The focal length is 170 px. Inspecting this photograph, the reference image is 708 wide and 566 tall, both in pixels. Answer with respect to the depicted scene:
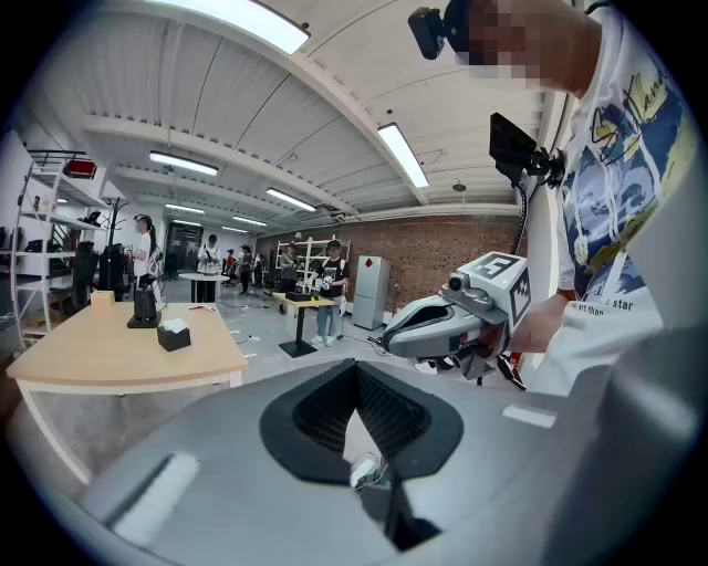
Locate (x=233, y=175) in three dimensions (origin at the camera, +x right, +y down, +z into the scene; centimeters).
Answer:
(-260.0, -229.0, 279.2)

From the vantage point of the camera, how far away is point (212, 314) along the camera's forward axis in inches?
36.11

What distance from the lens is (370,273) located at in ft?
11.07

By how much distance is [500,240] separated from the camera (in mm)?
2452

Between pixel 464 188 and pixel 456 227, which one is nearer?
pixel 464 188

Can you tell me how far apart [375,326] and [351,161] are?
3.15m

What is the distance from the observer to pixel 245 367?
52.6cm

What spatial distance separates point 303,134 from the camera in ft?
5.86

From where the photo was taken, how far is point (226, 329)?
0.76m

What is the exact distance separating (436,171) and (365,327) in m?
3.17

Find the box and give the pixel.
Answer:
(173, 334)

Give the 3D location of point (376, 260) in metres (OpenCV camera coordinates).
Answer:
(0.451, -0.407, 3.297)

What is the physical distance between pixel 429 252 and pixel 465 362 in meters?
3.46

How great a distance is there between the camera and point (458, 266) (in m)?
2.91

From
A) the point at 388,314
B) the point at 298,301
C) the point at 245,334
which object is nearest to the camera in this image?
the point at 298,301

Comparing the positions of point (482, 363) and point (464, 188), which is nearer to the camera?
point (482, 363)

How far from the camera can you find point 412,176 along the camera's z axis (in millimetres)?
1966

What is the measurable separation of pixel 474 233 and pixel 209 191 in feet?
19.94
